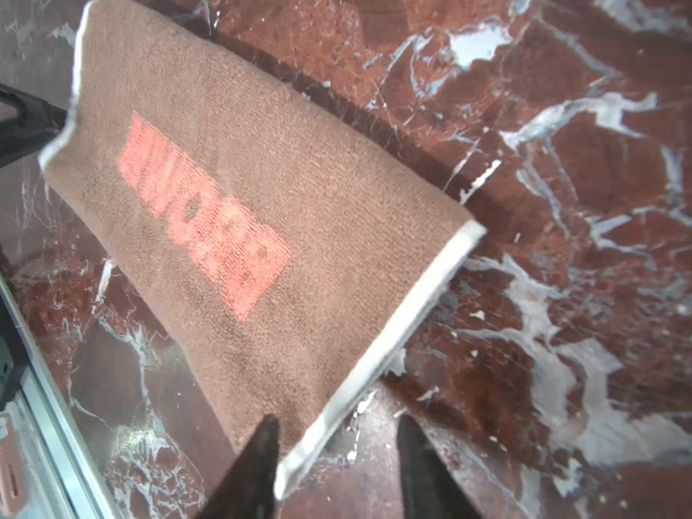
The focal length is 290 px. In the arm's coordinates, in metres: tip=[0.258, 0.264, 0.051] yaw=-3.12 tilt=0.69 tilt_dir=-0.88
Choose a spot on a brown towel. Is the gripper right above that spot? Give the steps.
Brown towel: at (285, 245)
Going straight down, the gripper lands at: (349, 410)
Offset right in the image ≈ -0.031 m
Offset up in the image ≈ 0.059 m
Image right, in the arm's axes = (cos(yaw), sin(yaw)) = (cos(-3.12), sin(-3.12)) = (-1.000, -0.022)
Image up, in the arm's axes = (-sin(yaw), cos(yaw)) = (0.022, -1.000)
Move = offset right × image right + offset up × image up = -0.031 × (-1.000, -0.022) + 0.059 × (0.022, -1.000) = (0.032, -0.058) m
New position = tip + move = (0.258, 0.264) + (0.032, -0.058) = (0.290, 0.206) m
Distance to move = √(0.032² + (-0.058)²) = 0.066 m
Lined up (within 0.02 m)? 0.066 ≥ 0.02, so no
